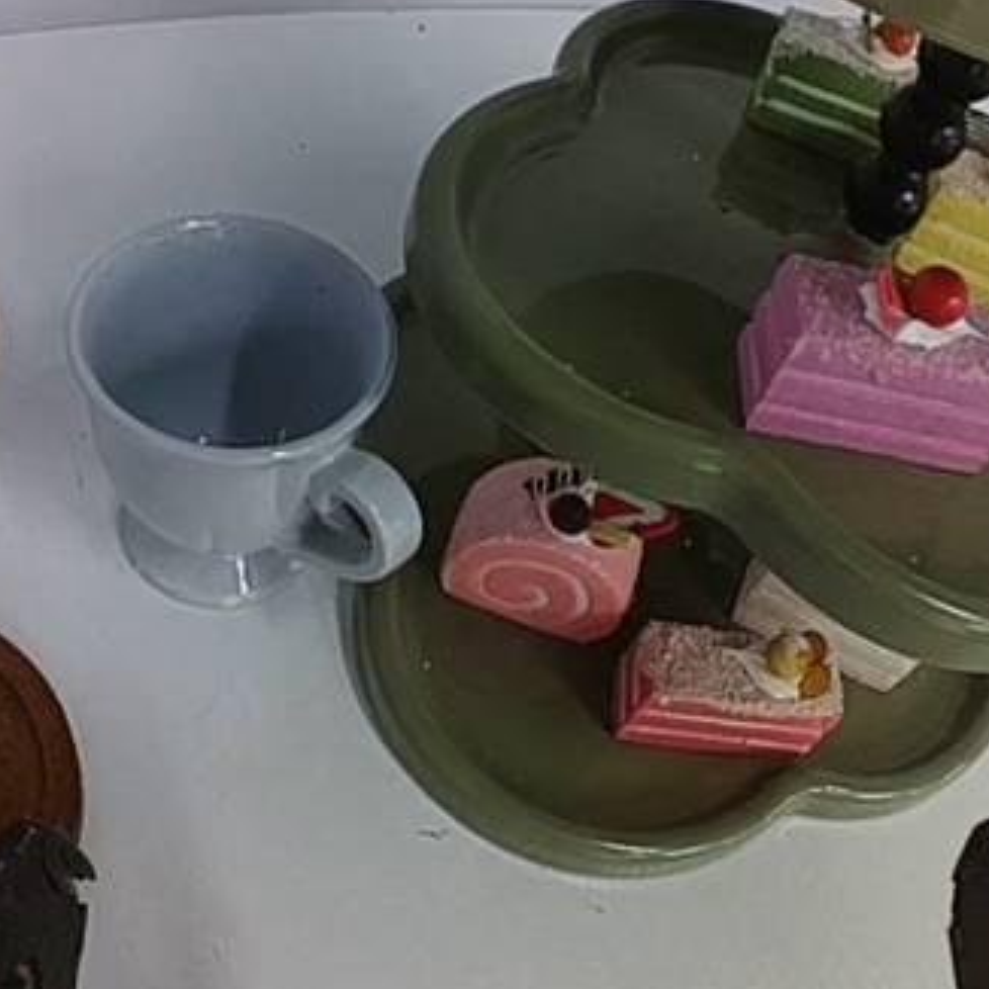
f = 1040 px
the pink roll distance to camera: 0.301 metres
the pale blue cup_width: 0.077 metres
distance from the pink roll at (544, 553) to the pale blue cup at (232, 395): 0.107 metres
